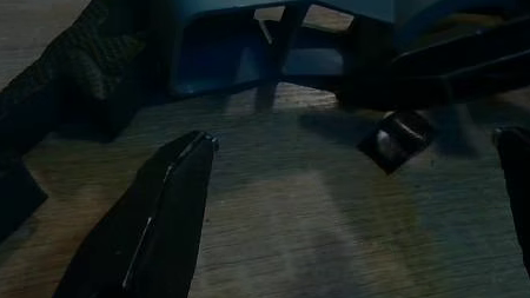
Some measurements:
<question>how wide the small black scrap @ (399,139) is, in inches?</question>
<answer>0.7 in</answer>
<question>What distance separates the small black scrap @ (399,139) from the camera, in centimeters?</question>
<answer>18.1 cm</answer>
